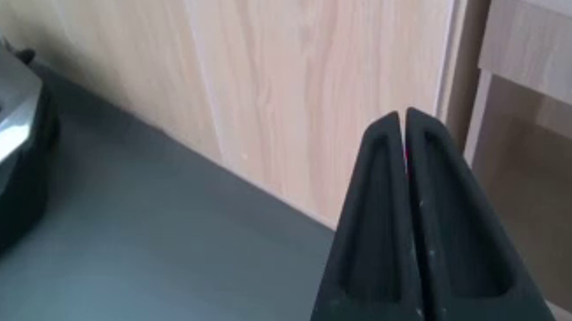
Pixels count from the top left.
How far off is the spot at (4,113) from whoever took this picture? Roughly 95.1 cm.
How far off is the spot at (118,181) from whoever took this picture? Roughly 111.7 cm.
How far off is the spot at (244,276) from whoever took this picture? Roughly 97.9 cm.
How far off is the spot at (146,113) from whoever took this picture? Roughly 110.1 cm.
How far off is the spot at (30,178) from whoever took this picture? Roughly 99.0 cm.
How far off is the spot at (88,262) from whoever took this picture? Roughly 101.9 cm.
